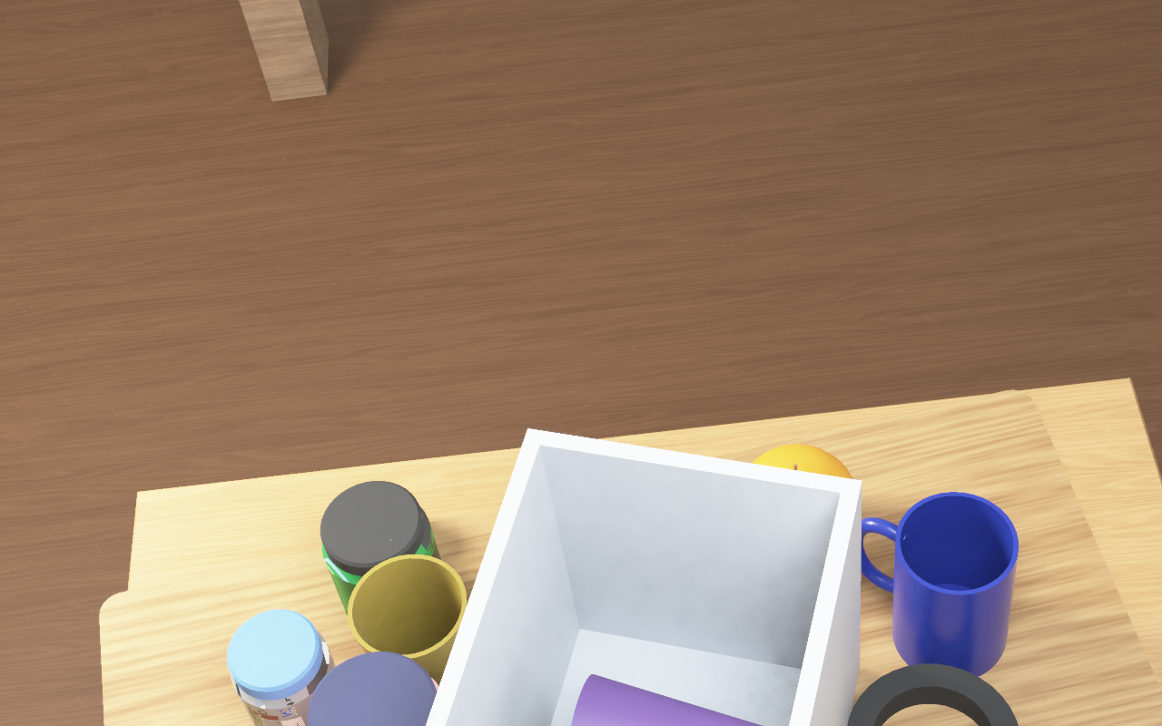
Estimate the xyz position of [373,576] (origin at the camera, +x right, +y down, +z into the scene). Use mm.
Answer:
(-133, 137, 1220)

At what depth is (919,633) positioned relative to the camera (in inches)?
47.88

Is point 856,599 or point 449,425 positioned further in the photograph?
point 449,425

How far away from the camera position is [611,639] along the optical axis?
129.2 centimetres

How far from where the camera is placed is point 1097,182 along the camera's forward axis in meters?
2.58

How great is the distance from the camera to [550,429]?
2426 mm

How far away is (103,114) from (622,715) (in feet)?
6.60

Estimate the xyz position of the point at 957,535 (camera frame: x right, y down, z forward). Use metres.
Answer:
(0.244, 0.112, 1.241)

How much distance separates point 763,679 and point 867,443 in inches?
8.08

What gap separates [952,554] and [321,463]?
1.31 metres

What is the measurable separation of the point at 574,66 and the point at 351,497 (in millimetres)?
1654

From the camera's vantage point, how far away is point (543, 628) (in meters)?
1.20

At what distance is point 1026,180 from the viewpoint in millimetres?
2596

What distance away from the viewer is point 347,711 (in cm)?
112.8

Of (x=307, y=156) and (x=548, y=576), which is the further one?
(x=307, y=156)

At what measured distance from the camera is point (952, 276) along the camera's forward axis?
250.7 centimetres

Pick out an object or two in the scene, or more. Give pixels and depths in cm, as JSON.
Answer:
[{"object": "mug", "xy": [954, 560], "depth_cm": 126.5}, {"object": "cup", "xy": [409, 610], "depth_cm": 125.9}]
